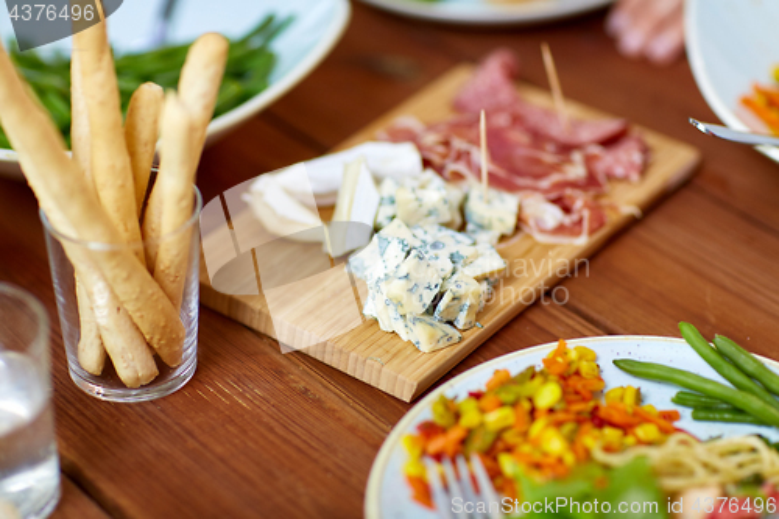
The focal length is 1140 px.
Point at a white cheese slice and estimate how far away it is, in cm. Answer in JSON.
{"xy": [354, 209], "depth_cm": 63.6}
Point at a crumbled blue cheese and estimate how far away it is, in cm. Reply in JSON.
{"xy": [426, 281], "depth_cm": 56.8}
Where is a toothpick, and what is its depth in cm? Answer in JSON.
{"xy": [555, 86], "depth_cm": 72.2}
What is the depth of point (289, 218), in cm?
63.9
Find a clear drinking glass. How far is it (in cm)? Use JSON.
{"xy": [122, 314], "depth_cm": 52.0}
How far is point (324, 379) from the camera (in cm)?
57.5
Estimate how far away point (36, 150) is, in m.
0.475
